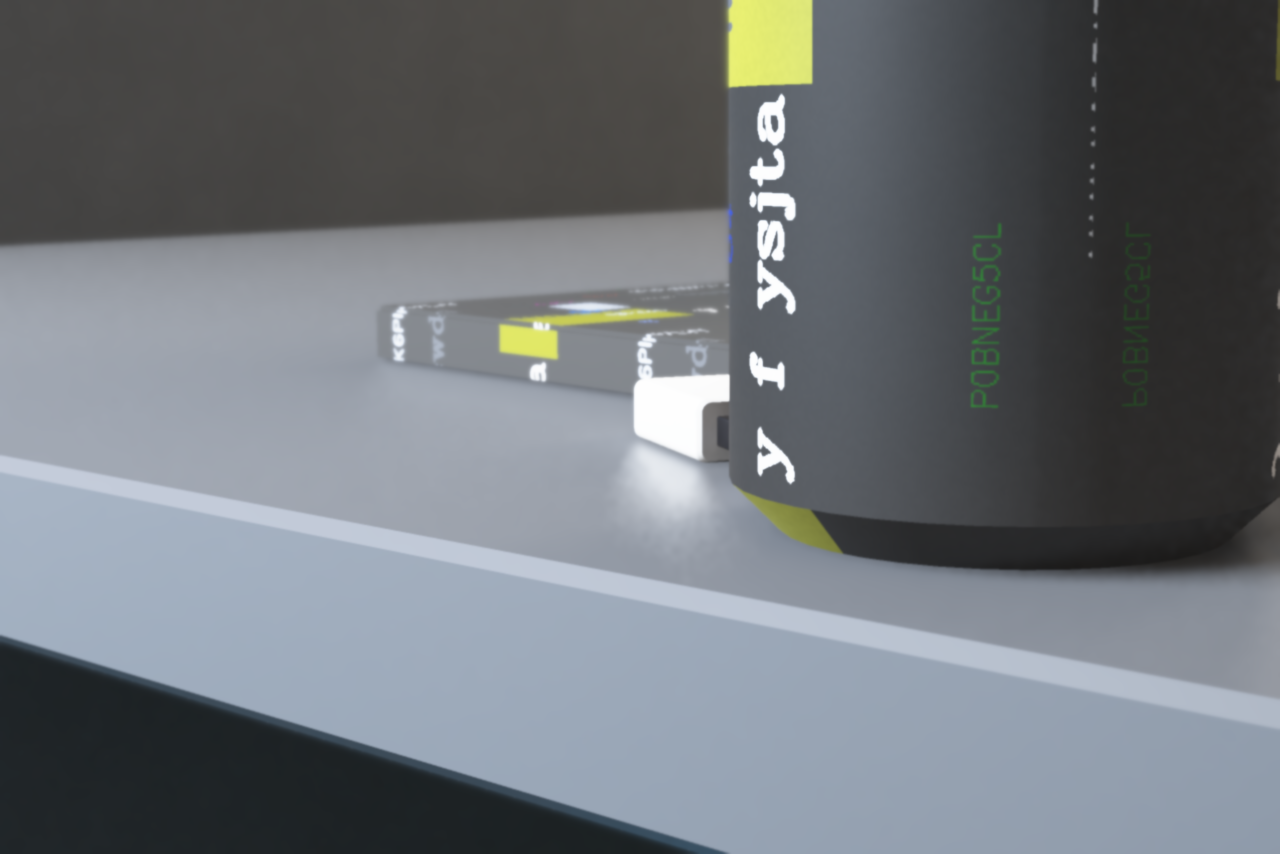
1. Looking at this photo, what's the depth of pixel [1040, 449]? Answer in millimetres.
232 mm
2. Give an estimate of the distance between pixel [1040, 449] and pixel [567, 324]. Answer in millimetres.
192 mm
3. distance from camera to pixel [1162, 161]? Answer in millimetres.
230 mm
